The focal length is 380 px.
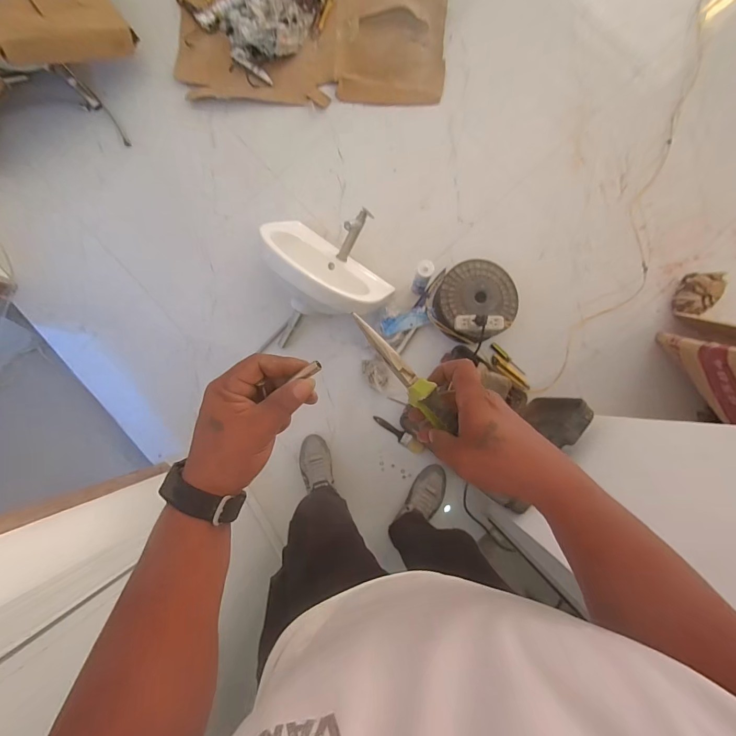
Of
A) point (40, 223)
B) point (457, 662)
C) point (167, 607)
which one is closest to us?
point (457, 662)

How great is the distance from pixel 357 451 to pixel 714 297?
1332 millimetres

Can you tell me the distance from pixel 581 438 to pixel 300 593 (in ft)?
2.470

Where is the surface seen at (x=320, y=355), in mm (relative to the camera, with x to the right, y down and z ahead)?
(-163, -44, 1277)

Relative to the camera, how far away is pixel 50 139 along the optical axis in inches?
55.38

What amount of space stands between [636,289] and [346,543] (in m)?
1.309

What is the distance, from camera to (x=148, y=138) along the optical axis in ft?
4.683

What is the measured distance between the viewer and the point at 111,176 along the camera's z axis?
1.386 m

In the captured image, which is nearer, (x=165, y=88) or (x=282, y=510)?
(x=282, y=510)

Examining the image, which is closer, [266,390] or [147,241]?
[266,390]

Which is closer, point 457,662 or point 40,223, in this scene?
point 457,662

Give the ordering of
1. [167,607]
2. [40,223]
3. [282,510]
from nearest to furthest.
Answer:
[167,607], [282,510], [40,223]

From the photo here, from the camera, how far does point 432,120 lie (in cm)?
144.7

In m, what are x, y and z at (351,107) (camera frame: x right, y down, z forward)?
(-0.063, -0.994, 1.435)

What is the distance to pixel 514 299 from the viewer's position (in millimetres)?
1203

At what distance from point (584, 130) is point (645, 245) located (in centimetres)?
56.9

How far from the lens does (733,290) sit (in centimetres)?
177.9

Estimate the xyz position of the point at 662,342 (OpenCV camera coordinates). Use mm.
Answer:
(997, -86, 1272)

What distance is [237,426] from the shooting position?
0.978 feet

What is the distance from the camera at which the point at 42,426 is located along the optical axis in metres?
1.506

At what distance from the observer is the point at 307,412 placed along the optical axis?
1.280 metres

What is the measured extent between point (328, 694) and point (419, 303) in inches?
45.95

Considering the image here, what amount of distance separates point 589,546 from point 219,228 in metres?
1.407
